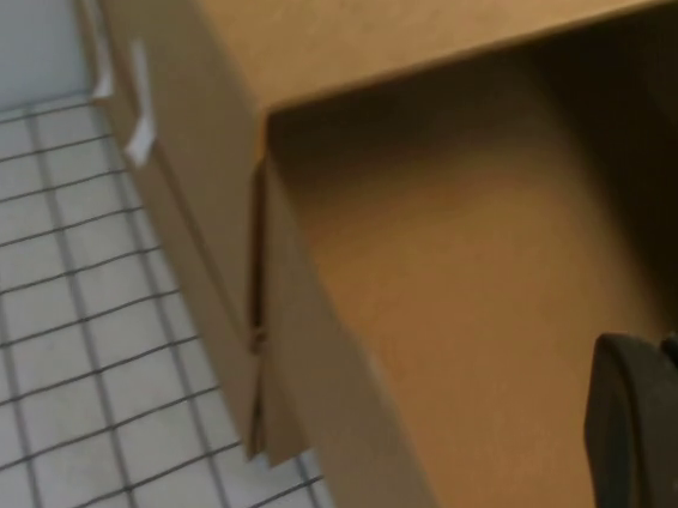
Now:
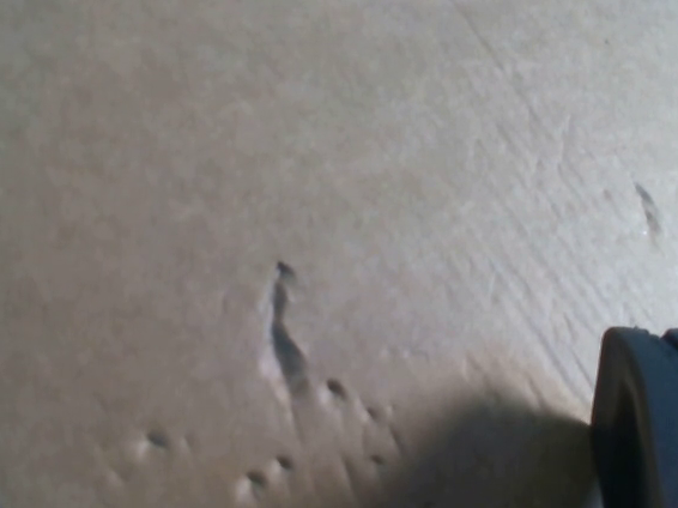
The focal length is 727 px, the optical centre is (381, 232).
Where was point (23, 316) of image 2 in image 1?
out of view
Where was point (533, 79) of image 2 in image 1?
out of view
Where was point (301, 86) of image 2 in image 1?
out of view
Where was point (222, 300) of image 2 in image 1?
out of view
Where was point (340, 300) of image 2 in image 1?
out of view
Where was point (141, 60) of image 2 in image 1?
out of view
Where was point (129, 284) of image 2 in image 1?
out of view
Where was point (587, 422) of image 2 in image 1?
on the gripper
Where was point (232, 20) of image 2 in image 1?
out of view
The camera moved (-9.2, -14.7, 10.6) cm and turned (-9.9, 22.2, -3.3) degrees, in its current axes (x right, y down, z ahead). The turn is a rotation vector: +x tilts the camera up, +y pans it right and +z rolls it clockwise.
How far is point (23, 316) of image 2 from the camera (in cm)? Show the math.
Same point in image 1: out of view, so can't triangulate
Estimated depth ≈ 10.3 cm
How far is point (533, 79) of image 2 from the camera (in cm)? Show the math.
Same point in image 1: out of view, so can't triangulate
Estimated depth ≈ 18.3 cm
